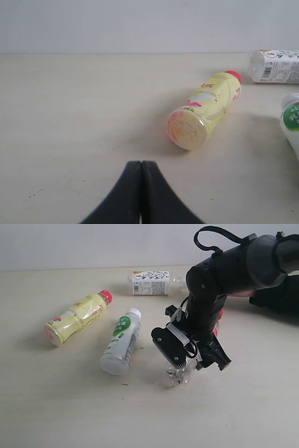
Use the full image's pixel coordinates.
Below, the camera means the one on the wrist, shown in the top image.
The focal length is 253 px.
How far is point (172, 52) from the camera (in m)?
0.67
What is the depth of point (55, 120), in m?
0.42
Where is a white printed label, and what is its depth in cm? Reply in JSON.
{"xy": [279, 66], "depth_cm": 51.8}
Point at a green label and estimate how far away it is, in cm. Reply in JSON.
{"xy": [297, 128], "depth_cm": 33.9}
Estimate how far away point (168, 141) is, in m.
0.39
